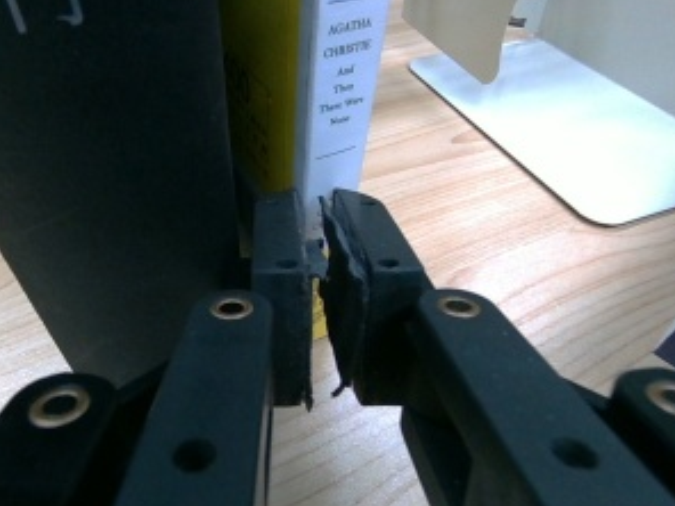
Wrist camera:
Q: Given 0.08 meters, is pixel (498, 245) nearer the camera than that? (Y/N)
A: N
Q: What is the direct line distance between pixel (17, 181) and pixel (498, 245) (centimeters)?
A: 15.2 centimeters
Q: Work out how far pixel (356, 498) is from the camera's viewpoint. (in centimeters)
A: 11.7 centimeters
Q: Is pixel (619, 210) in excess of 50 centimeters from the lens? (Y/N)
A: N
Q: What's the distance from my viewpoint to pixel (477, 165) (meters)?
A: 0.208 meters
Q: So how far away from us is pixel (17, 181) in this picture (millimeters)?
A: 59 millimeters
